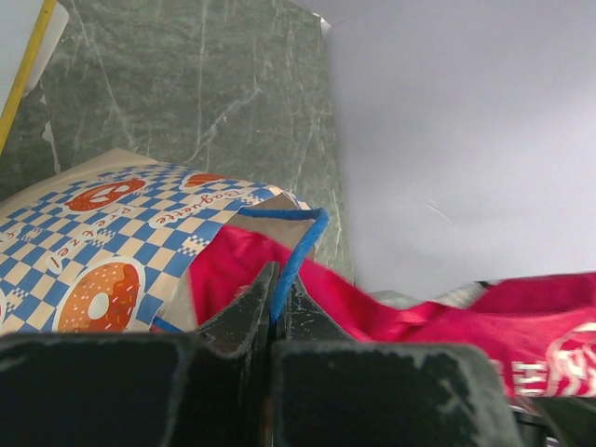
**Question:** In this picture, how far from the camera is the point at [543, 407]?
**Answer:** About 7.9 inches.

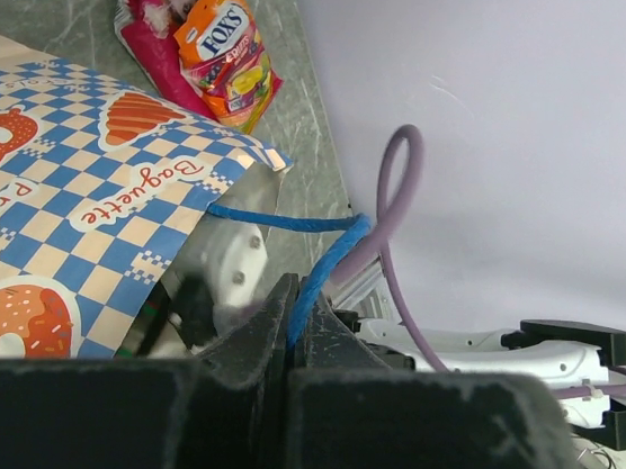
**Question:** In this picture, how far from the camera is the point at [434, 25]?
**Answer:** About 26.7 inches.

